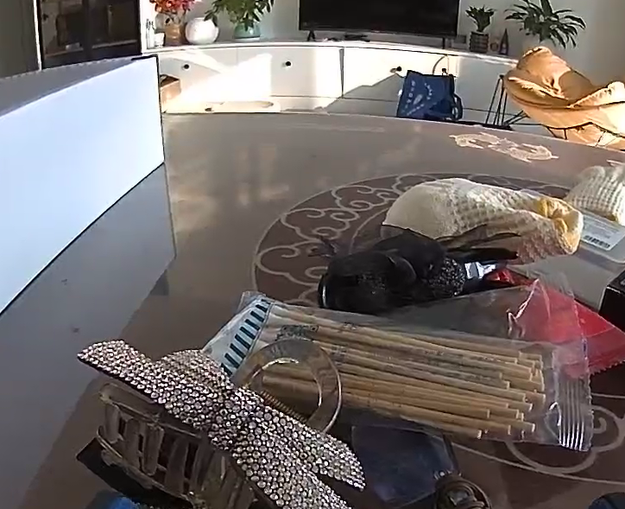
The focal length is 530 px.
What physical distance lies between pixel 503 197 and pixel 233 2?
296.1 cm

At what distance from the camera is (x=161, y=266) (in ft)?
0.957

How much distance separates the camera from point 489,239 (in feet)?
0.732

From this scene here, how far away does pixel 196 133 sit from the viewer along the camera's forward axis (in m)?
0.553

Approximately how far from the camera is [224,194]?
0.390m

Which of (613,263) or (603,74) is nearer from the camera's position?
(613,263)

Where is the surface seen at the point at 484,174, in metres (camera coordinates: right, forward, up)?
(0.147, 0.441, 0.073)

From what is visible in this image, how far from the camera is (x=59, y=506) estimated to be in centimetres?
14.9

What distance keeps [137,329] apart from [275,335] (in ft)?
0.297

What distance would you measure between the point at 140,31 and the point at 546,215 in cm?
315.9

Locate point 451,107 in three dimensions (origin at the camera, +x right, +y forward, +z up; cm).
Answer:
(64.4, 241.5, 71.6)

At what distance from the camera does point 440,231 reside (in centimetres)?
24.8

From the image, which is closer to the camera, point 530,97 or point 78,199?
point 78,199

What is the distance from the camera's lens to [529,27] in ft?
8.245

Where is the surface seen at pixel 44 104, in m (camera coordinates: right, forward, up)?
(-0.156, 0.275, 0.092)

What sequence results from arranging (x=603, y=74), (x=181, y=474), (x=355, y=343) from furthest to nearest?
1. (x=603, y=74)
2. (x=355, y=343)
3. (x=181, y=474)

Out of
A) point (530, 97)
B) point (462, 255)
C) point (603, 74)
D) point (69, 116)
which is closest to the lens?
point (462, 255)

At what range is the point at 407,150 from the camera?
0.495 metres

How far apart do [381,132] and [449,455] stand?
45.4 centimetres

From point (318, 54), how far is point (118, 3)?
129.0cm

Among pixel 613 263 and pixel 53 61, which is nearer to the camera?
pixel 613 263

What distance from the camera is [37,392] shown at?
0.651 feet

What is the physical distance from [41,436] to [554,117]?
187.7 centimetres
